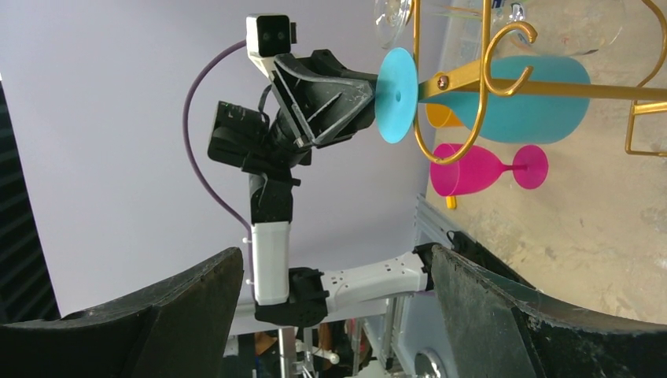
Looking at this photo, what's the depth of the spot at pixel (26, 120)?
(A) 17.9 in
(B) 26.4 in
(C) 38.9 in
(D) 57.4 in
(B) 26.4 in

Calculate the distance from the spot at pixel (26, 120) to the spot at pixel (118, 212).
(A) 5.9 in
(B) 2.2 in
(C) 9.6 in
(D) 3.6 in
(C) 9.6 in

Next: the spot at pixel (647, 128) or the spot at pixel (116, 269), which is closer to the camera?
(A) the spot at pixel (116, 269)
(B) the spot at pixel (647, 128)
(B) the spot at pixel (647, 128)

what is distance of the spot at pixel (118, 212) to the camera
(A) 100.3 in
(B) 30.5 in
(C) 55.3 in
(B) 30.5 in

Tell me how far it is between the spot at pixel (647, 128) and the spot at pixel (352, 82).
(A) 7.2 in
(B) 3.6 in
(C) 14.5 in
(C) 14.5 in

